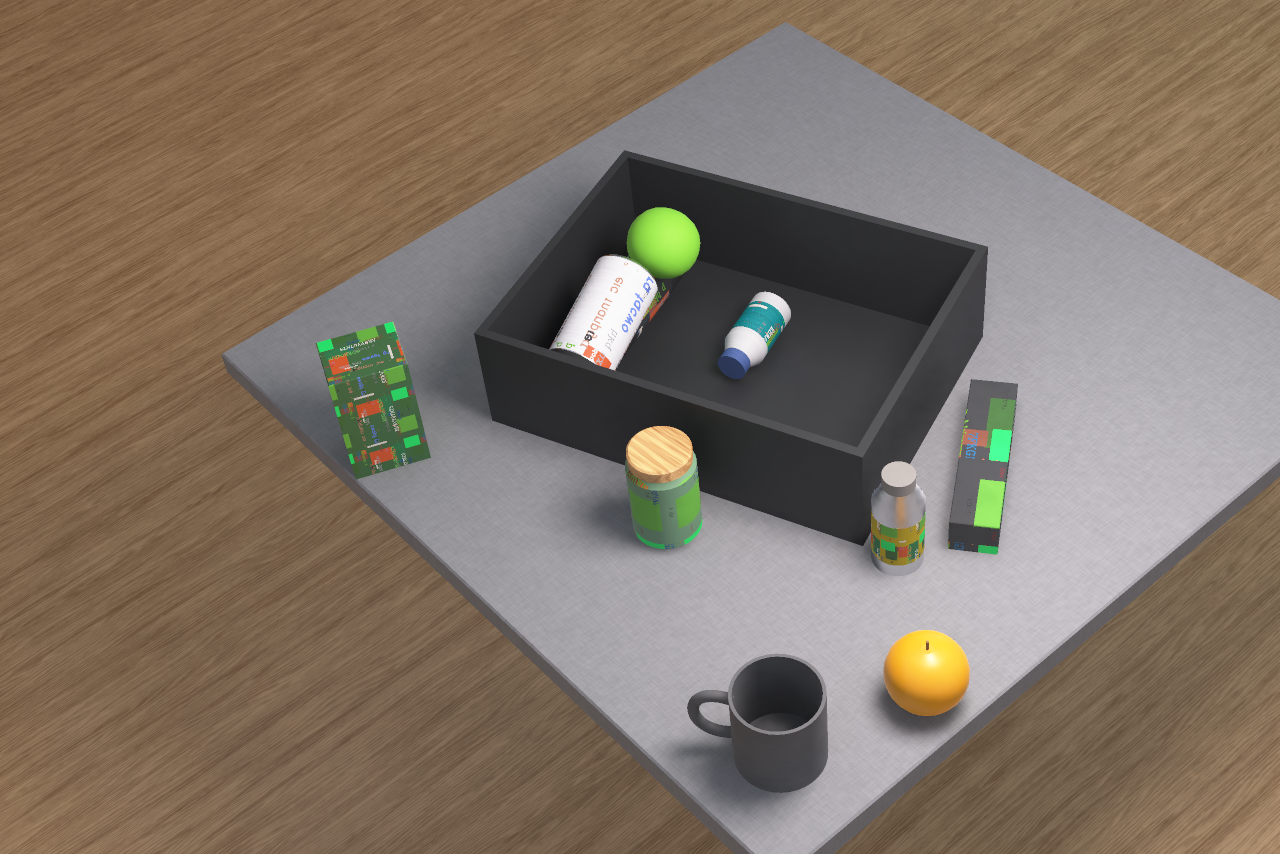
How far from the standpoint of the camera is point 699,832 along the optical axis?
7.291 feet

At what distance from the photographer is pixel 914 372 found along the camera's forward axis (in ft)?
5.556

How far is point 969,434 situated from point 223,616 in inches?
46.79

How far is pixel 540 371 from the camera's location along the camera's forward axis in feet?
5.797

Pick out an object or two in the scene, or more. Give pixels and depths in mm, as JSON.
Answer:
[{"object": "box", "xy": [983, 467], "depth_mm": 1712}, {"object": "mug", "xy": [776, 708], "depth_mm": 1583}]

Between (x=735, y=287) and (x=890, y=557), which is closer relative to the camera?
(x=890, y=557)

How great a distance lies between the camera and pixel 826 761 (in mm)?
1553

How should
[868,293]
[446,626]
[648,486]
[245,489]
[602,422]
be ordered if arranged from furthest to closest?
[245,489], [446,626], [868,293], [602,422], [648,486]

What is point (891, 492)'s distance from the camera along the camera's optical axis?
5.306 ft

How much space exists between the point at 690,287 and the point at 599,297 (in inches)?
7.79

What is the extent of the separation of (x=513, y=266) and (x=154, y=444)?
3.129 ft

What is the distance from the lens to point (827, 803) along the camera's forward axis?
152.7 cm

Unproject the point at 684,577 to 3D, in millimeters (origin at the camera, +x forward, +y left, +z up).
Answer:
(1704, -41, -137)

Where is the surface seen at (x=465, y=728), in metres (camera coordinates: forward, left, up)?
(2.355, 0.220, -0.380)

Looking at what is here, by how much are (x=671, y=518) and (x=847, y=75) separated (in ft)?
2.452

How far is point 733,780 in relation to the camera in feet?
5.086

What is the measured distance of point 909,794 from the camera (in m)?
2.233

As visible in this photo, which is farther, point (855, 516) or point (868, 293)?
point (868, 293)
